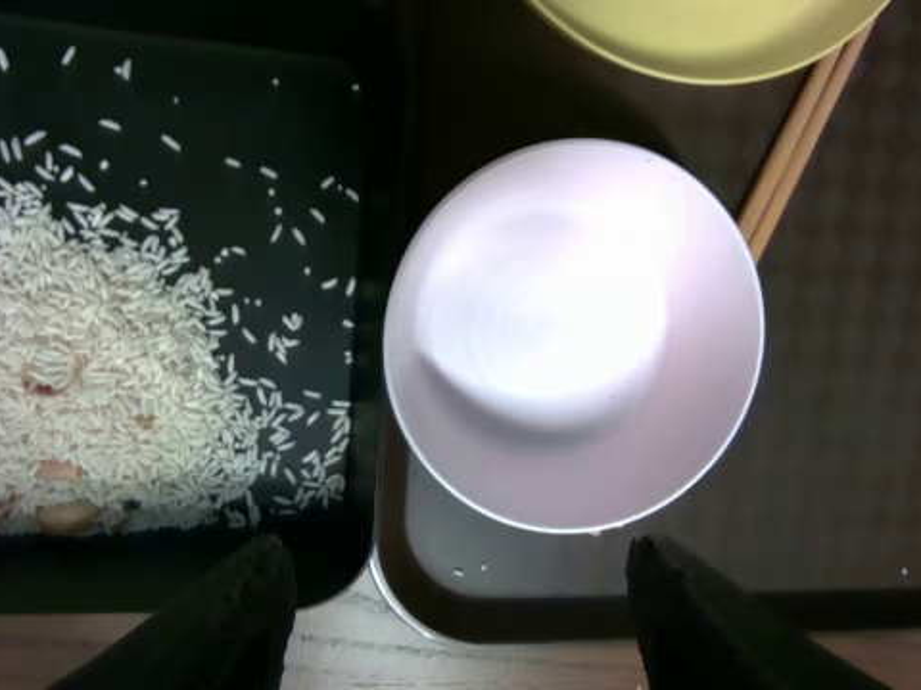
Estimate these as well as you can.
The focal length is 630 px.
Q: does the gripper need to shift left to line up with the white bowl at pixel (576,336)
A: no
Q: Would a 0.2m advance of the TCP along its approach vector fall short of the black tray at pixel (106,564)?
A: no
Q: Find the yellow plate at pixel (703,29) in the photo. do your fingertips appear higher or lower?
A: In the photo, the fingertips appear lower than the yellow plate at pixel (703,29).
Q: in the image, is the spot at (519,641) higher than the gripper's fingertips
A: No.
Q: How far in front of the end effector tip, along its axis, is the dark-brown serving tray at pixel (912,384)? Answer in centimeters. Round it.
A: 16cm forward.
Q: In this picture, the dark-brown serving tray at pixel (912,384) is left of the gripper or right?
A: Right for the dark-brown serving tray at pixel (912,384).
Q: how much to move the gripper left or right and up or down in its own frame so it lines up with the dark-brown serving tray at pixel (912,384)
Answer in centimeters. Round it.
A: To center the dark-brown serving tray at pixel (912,384) on the tool axis, the gripper moves 19cm right and 6cm down.
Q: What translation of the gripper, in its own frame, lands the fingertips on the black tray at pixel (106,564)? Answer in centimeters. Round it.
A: The hand-frame displacement from the fingertips to the black tray at pixel (106,564) is 12cm left, 8cm down and 8cm forward.
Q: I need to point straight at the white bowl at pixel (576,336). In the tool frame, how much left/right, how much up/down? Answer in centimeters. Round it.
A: The sideways and vertical offset from the gripper's axis to the white bowl at pixel (576,336) is 5cm right and 3cm down.
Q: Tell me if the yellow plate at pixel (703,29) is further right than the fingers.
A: yes
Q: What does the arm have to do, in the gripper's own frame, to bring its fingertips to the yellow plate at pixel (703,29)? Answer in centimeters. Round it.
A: In gripper coordinates, the offset from the fingertips to the yellow plate at pixel (703,29) is 9cm right, 8cm up and 18cm forward.
